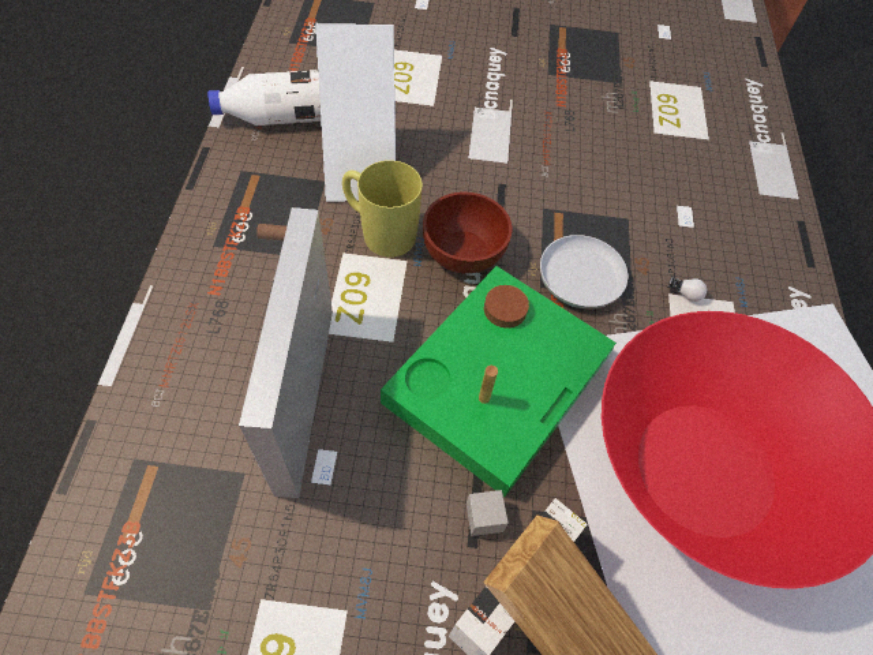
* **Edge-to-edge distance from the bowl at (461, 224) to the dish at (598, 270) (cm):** 4 cm
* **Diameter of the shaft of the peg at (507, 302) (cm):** 5 cm
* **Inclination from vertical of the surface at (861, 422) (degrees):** 29°
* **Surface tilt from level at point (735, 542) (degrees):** 52°
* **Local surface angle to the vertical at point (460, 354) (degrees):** 90°
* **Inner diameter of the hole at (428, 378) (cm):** 5 cm
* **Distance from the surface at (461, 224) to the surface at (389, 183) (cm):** 10 cm
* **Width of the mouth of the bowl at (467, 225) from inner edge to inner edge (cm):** 9 cm
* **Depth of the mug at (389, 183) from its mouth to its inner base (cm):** 9 cm
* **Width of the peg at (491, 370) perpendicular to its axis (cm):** 1 cm
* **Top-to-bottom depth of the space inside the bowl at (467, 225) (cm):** 5 cm
